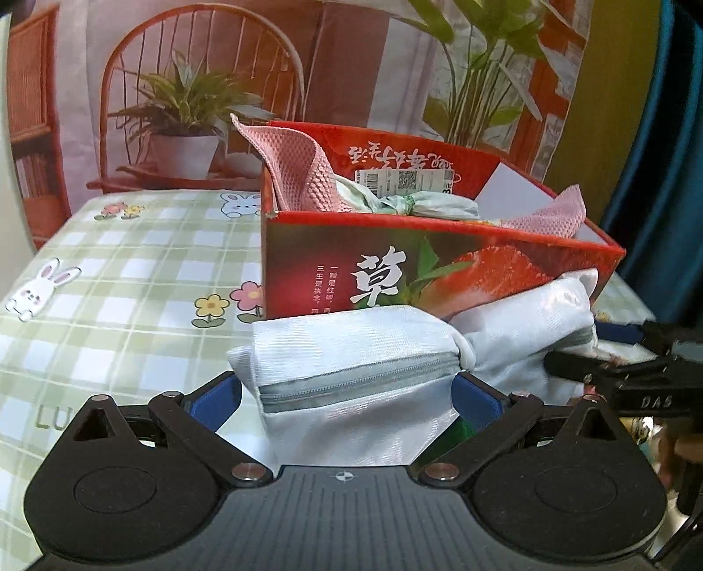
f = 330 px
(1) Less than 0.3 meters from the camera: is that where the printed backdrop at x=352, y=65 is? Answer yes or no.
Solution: no
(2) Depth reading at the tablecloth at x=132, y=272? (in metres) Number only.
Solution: 0.289
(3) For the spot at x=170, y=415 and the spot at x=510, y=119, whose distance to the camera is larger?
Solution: spot at x=510, y=119
